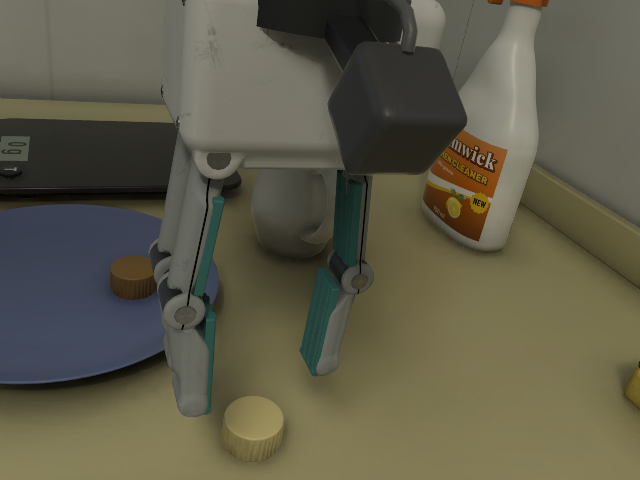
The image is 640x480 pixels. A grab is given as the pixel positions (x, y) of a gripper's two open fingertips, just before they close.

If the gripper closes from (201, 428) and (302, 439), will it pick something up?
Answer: Yes

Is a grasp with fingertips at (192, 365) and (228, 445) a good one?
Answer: No

